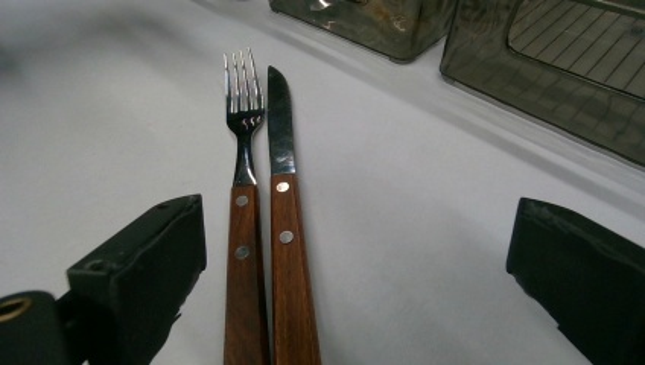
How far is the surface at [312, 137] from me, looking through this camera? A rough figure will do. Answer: 7 in
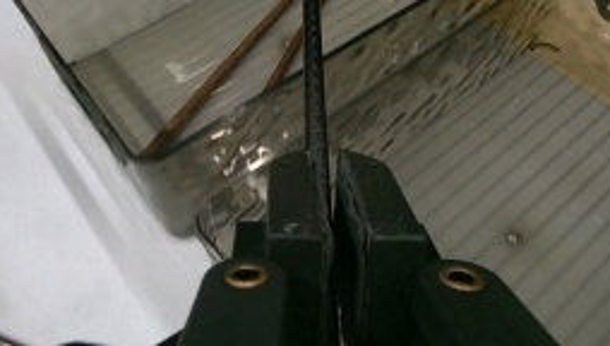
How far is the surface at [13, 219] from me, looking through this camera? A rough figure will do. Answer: 11 in
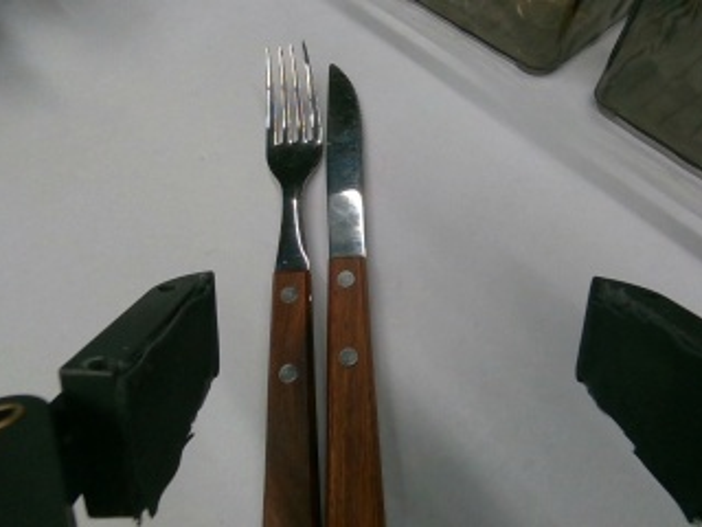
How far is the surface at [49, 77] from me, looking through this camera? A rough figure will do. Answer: 10 in
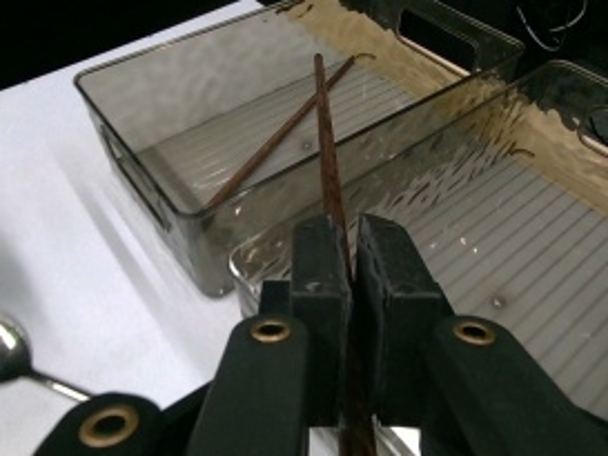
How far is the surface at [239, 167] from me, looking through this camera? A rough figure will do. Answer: 14 in
